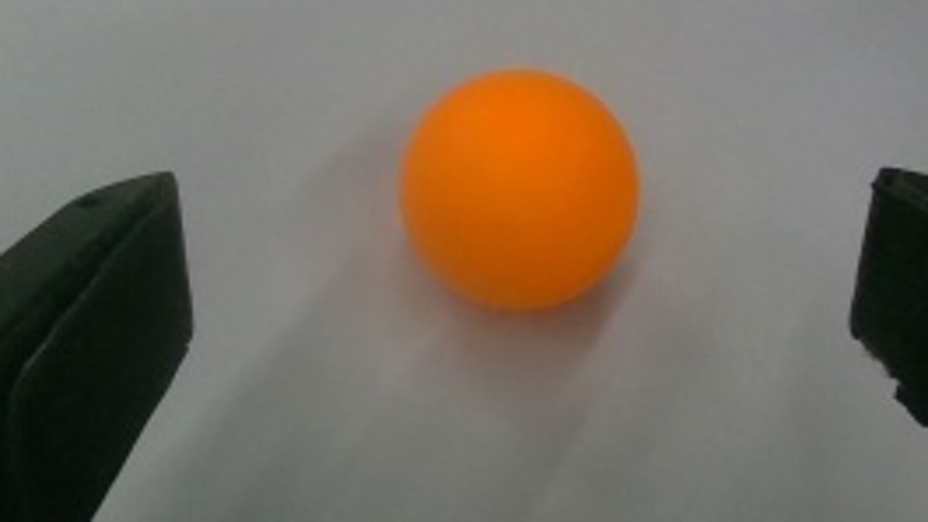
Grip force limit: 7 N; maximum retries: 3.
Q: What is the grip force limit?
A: 7 N
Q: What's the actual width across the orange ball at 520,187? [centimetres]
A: 3.8
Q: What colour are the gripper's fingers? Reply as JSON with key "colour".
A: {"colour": "black"}
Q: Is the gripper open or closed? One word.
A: Open
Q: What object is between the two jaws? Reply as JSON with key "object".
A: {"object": "ball"}
